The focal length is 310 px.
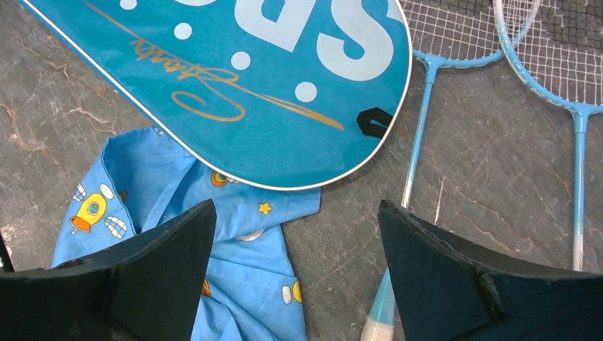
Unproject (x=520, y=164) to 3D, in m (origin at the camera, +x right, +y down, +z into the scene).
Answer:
(0.227, -0.007, 0.313)

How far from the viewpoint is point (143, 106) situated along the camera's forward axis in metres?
0.283

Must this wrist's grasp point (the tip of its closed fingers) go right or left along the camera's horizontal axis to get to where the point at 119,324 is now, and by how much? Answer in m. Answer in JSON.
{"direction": "left", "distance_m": 0.040}

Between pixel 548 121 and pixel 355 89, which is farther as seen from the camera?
pixel 548 121

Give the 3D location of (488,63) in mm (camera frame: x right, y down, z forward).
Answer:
(194, -111, 314)

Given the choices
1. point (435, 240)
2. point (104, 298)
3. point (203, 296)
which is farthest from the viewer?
point (203, 296)

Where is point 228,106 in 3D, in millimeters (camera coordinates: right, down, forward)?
(-67, -61, 290)

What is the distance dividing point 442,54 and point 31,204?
0.430m

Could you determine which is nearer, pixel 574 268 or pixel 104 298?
pixel 104 298

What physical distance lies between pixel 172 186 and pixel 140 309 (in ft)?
0.690

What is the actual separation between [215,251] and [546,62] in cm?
38.7

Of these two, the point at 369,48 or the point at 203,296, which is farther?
the point at 369,48

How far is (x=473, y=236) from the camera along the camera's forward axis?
0.303 m

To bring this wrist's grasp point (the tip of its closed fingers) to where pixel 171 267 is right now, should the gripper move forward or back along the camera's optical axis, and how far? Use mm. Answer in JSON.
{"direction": "back", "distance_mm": 52}

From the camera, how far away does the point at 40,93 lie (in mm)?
302

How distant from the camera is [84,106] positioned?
0.303m

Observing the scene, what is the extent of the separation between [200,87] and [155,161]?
0.084 m

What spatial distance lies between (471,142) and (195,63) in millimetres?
288

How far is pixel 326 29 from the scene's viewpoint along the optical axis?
0.293 m

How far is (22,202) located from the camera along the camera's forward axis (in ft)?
0.953

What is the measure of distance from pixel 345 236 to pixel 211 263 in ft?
0.423

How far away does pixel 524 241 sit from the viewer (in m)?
0.304

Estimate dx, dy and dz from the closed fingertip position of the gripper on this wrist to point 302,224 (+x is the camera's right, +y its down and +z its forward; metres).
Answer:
(0.004, 0.035, 0.149)

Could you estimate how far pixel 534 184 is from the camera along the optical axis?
1.020ft

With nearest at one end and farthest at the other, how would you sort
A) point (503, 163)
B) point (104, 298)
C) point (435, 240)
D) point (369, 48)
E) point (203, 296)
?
point (104, 298)
point (435, 240)
point (203, 296)
point (369, 48)
point (503, 163)

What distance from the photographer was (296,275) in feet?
0.960

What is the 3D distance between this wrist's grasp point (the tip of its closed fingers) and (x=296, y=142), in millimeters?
143
